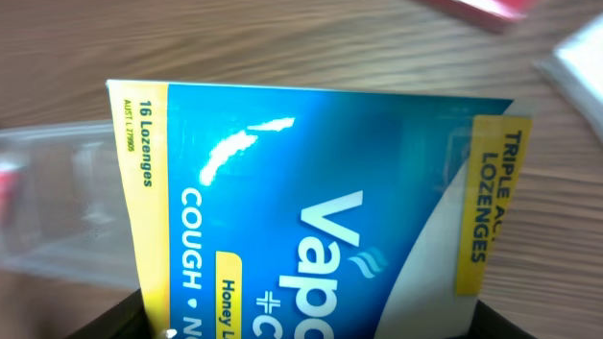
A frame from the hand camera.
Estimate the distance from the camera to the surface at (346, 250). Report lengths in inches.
The camera is separated from the surface at (346, 250) by 2.4 in.
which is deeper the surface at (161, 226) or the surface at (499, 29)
Comparing how far the surface at (161, 226) and the surface at (499, 29) are from the camera, the farther is the surface at (499, 29).
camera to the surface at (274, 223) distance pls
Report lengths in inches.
Along the camera's viewing axis, the surface at (274, 223) is 2.4 in out.
